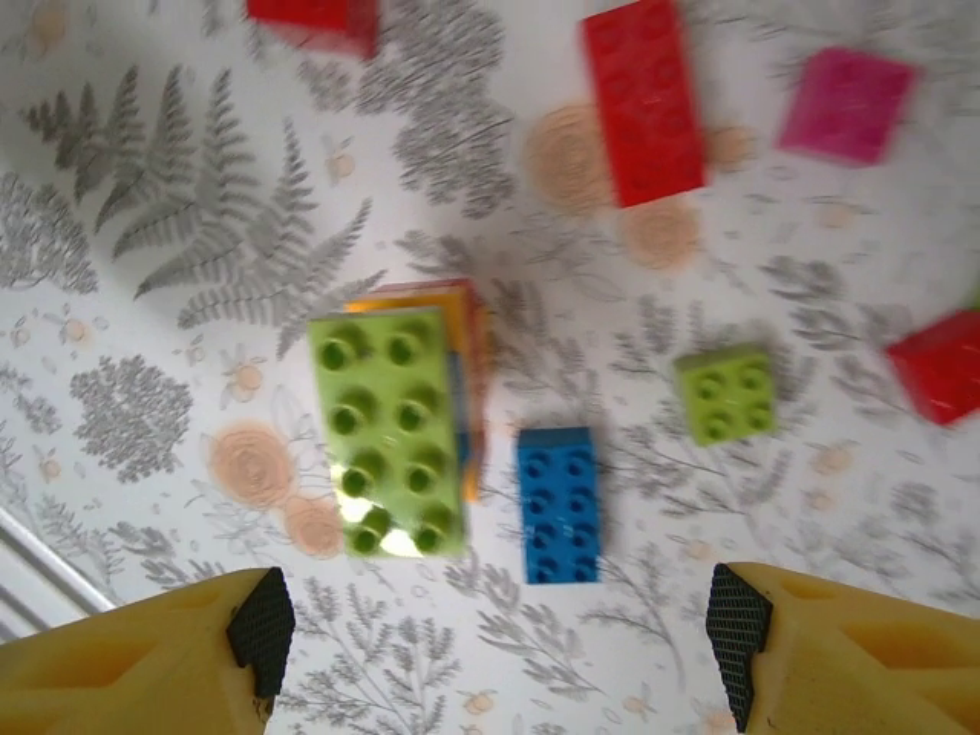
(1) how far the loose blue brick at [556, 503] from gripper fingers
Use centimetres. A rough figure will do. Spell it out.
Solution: Fifteen centimetres.
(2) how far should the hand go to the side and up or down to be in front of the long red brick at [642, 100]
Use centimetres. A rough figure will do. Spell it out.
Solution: Five centimetres to the right, seven centimetres up.
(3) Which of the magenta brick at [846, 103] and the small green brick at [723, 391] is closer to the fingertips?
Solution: The small green brick.
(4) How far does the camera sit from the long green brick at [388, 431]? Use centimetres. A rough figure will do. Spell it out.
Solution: Fifteen centimetres.
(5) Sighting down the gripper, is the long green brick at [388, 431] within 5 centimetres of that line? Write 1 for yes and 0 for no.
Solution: 1
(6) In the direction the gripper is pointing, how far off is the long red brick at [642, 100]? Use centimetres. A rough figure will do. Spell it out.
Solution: Fifteen centimetres.
